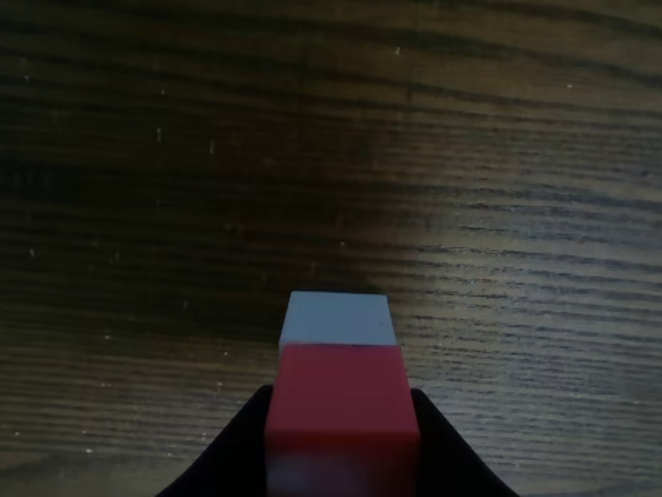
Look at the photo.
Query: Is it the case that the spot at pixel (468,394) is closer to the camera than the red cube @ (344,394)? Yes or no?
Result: no
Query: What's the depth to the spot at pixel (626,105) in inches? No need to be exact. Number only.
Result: 4
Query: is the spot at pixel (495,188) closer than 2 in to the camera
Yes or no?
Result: no
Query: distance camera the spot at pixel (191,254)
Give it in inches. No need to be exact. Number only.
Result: 5
